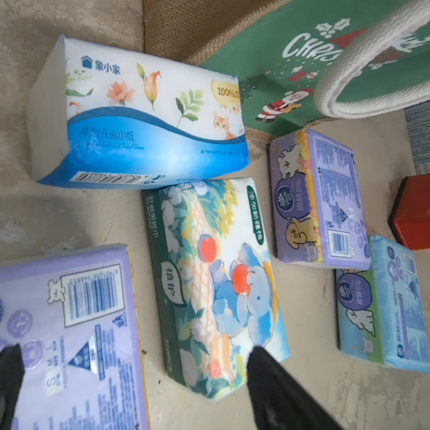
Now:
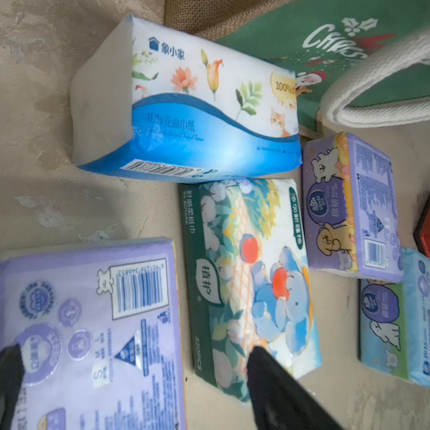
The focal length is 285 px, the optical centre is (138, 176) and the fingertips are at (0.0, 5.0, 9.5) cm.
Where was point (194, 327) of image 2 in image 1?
[164, 329]
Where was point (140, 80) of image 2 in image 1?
[74, 97]
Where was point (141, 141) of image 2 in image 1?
[79, 154]
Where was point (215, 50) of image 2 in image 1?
[152, 62]
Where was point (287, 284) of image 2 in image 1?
[248, 280]
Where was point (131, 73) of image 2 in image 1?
[65, 91]
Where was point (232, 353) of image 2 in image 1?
[196, 351]
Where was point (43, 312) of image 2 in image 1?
out of view
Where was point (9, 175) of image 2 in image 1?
out of view
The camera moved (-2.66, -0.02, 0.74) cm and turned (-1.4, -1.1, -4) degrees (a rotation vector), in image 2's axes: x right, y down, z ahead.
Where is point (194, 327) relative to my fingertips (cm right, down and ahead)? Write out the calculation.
Same point in image 1: (164, 329)
Lens distortion: small
Without the rotation = (164, 329) rotated by (1.4, 1.1, 4) degrees = (159, 322)
Parallax in x = 159 − 194 = -35 px
Pixels from centre = 159 − 138 = 21 px
Depth = (focal length × move right − pixels from centre × move ahead) / parallax = (285 × (-2.66) − 21 × 0.74) / (-35) = (-758.1 − 15.54) / (-35) = -773.64 / (-35) = 22.1 cm
Right of the camera ≈ 4.4 cm
Down from the camera ≈ 11.0 cm
Offset = (right, down, depth) − fingertips = (4.4, 11.0, 22.1) − (0.0, 5.0, 9.5) = (4.4, 6.0, 12.6) cm
Would closing now pinch that exact spot? no
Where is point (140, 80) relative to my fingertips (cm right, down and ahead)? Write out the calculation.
Same point in image 1: (74, 97)
Lens distortion: small
Without the rotation = (74, 97) rotated by (1.4, 1.1, 4) degrees = (85, 86)
Parallax in x = 85 − 140 = -55 px
Pixels from centre = 85 − 138 = -53 px
Depth = (focal length × move right − pixels from centre × move ahead) / parallax = (285 × (-2.66) − (-53) × 0.74) / (-55) = (-758.1 − (-39.22)) / (-55) = -718.88 / (-55) = 13.1 cm
Right of the camera ≈ 0.1 cm
Down from the camera ≈ -4.2 cm
Offset = (right, down, depth) − fingertips = (0.1, -4.2, 13.1) − (0.0, 5.0, 9.5) = (0.1, -9.2, 3.6) cm
Would closing now pinch that exact spot? no
